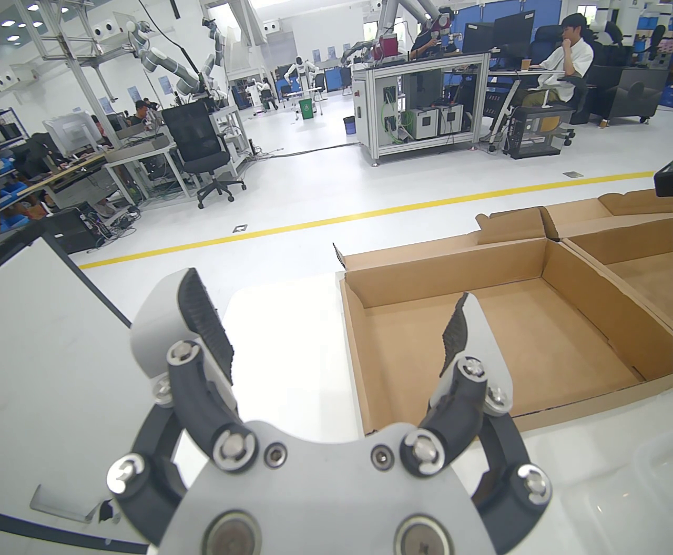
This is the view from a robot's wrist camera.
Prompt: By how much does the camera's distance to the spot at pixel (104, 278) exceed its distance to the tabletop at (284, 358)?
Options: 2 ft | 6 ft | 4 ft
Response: 6 ft

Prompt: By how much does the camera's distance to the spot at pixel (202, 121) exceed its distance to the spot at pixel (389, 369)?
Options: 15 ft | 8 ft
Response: 8 ft

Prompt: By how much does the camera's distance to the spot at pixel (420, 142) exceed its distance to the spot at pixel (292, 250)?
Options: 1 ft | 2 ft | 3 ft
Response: 3 ft

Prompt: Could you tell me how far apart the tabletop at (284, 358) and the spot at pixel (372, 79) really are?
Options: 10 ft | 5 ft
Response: 10 ft

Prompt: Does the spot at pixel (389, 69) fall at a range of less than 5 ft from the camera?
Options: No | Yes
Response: No

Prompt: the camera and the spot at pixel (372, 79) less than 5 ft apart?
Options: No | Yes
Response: No

